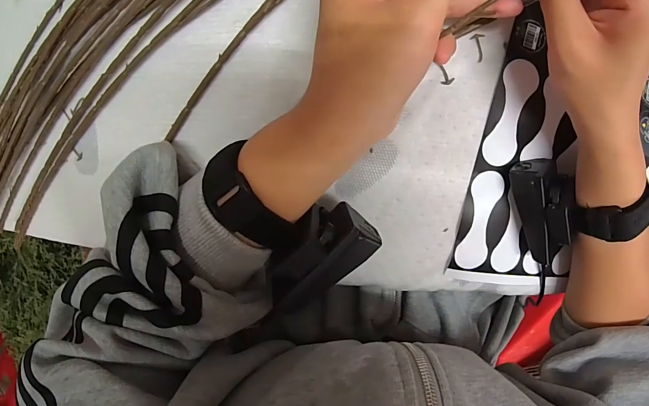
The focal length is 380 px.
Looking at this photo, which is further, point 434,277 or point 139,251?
point 434,277

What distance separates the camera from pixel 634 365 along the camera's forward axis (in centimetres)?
17.9

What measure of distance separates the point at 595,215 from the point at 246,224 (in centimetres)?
20.0

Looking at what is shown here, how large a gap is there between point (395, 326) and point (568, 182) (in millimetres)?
190

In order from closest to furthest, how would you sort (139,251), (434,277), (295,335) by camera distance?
(139,251) → (434,277) → (295,335)

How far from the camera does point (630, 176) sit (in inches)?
6.35

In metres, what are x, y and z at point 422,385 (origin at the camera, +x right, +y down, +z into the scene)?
(0.046, 0.093, 0.172)

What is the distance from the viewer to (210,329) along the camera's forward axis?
197 mm

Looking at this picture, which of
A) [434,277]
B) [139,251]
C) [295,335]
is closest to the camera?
[139,251]

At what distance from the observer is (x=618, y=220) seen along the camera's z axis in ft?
0.569

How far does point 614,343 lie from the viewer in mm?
192

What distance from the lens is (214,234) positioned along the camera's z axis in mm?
190

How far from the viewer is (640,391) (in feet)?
0.538

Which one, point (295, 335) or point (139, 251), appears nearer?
point (139, 251)

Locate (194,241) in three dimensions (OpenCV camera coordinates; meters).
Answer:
(-0.071, 0.020, 0.194)

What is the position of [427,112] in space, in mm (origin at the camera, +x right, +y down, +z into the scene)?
(63, -57, 224)

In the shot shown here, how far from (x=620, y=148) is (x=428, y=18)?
126 millimetres

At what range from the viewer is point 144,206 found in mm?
191

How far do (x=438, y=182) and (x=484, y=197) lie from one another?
3.6 centimetres

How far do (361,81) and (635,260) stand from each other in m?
0.213

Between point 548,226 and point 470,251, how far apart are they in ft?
0.202

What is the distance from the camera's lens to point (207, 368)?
214mm
